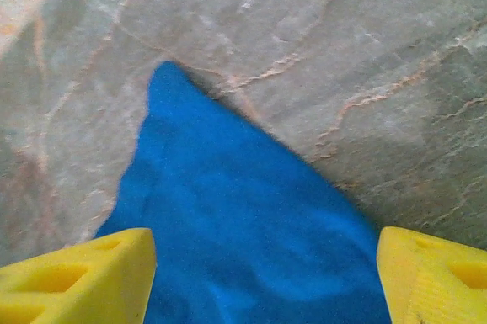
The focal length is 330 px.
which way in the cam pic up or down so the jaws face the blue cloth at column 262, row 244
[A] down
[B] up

[A]

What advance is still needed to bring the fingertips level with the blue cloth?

22 mm

